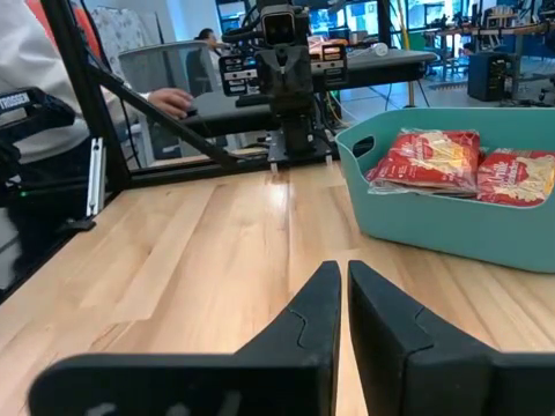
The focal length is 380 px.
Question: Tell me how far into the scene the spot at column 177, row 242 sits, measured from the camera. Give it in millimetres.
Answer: around 527 millimetres

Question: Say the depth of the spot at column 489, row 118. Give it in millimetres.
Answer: around 451 millimetres

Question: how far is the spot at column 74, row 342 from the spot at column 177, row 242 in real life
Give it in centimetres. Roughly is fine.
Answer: around 18 centimetres

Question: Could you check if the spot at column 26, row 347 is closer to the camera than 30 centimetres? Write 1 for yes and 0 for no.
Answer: 0

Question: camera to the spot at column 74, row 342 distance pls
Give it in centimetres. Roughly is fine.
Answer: around 37 centimetres

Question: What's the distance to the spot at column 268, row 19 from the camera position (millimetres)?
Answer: around 539 millimetres

